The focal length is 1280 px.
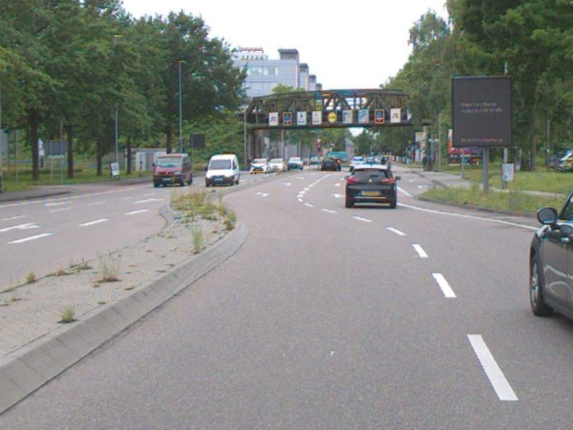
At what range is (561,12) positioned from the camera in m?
51.4

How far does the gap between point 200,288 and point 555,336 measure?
17.0 feet

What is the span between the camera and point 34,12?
72.1 metres

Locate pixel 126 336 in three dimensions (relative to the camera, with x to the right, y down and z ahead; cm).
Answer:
(-133, 96, 1096)

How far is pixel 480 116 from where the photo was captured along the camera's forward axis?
50.7 meters

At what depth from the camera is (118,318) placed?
11515 mm

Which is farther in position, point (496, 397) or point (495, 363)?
point (495, 363)

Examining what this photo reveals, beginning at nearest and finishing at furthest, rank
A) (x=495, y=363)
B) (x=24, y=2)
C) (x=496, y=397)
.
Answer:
(x=496, y=397) → (x=495, y=363) → (x=24, y=2)

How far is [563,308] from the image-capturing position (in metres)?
11.6

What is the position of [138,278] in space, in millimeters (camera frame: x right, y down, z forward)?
(-1627, 661, 14452)

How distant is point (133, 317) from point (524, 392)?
4543mm

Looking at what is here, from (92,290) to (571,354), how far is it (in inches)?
204

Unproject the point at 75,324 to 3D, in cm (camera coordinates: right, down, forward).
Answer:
(-167, 82, 1047)

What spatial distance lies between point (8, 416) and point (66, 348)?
1.95m

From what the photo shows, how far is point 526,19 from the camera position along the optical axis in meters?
42.3

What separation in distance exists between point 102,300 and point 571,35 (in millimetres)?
31433

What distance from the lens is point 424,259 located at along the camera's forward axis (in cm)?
1922

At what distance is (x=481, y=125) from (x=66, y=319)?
1627 inches

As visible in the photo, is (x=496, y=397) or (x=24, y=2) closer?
(x=496, y=397)

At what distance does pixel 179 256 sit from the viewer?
56.6 ft

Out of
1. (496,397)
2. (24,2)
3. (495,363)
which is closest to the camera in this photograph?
(496,397)

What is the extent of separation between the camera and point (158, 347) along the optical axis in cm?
1044
